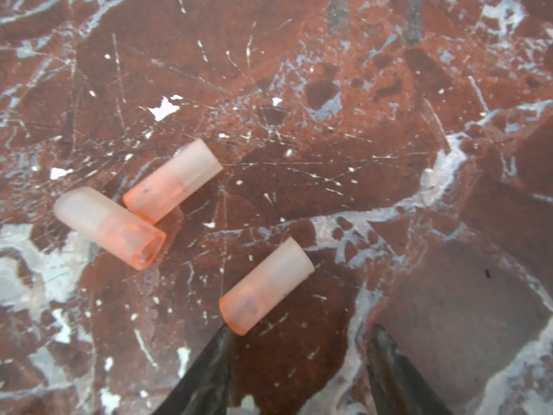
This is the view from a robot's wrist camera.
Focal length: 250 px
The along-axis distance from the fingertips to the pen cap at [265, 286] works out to 0.5 in.
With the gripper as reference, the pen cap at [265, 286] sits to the left.
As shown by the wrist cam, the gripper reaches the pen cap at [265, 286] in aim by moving up.
